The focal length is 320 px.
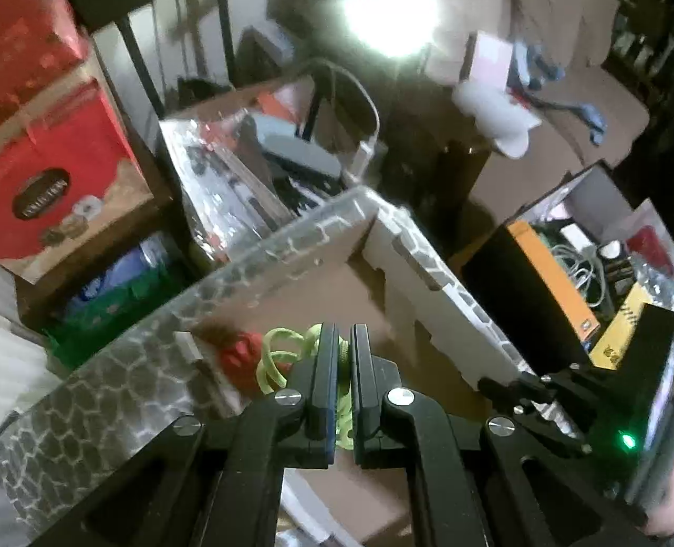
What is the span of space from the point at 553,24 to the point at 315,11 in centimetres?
98.9

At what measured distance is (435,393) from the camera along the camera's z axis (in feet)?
0.84

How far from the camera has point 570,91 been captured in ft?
2.83

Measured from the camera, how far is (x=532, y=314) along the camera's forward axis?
28.3cm

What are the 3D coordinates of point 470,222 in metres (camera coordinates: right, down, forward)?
(0.248, -0.093, 0.563)

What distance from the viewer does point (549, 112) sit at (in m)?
0.78

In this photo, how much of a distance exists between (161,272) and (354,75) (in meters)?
0.51

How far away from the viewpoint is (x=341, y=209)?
323 millimetres

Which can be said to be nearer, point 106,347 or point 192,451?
point 192,451

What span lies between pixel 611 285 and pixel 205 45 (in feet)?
3.45

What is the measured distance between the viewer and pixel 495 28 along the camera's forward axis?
67.1 centimetres

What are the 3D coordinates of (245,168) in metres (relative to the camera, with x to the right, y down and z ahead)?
(-0.160, -0.181, 0.528)

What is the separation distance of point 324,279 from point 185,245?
0.50 m

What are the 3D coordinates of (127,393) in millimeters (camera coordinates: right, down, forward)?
(-184, 109, 230)

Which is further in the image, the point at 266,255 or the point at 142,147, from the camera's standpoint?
the point at 142,147

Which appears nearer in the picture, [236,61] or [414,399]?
[414,399]

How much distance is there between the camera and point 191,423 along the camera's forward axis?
0.07 metres

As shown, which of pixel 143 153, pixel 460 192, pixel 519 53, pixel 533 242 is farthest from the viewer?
pixel 519 53

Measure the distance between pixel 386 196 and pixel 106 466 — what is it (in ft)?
1.70

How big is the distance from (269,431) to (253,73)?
3.176 ft

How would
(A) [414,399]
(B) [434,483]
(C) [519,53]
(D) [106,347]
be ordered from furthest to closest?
(C) [519,53]
(D) [106,347]
(A) [414,399]
(B) [434,483]

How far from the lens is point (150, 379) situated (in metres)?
0.24

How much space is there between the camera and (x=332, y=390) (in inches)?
3.41
